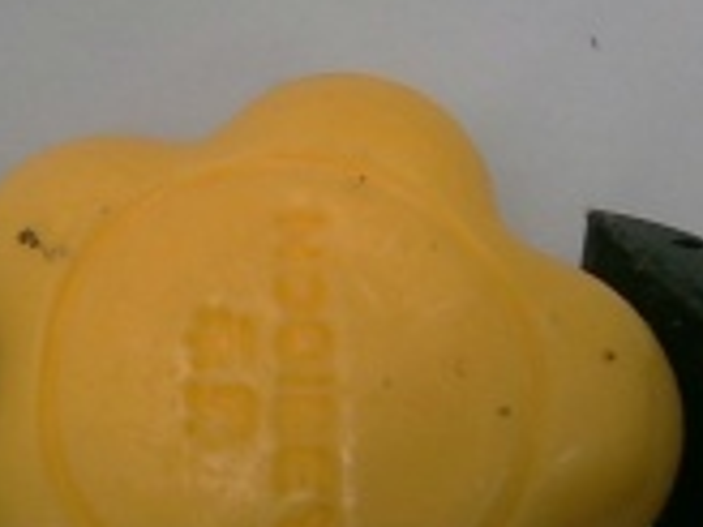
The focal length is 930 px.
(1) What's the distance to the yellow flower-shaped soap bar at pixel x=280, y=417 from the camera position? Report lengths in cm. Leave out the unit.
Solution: 6.7
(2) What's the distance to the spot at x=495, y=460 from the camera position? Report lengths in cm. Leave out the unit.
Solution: 7.0
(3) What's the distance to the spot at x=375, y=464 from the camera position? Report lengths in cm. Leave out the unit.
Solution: 6.7
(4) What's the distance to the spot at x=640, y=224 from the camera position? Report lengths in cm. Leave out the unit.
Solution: 9.9
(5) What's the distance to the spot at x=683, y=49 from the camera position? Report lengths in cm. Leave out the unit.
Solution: 13.7
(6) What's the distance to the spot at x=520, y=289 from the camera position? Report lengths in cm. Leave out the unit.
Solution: 7.7
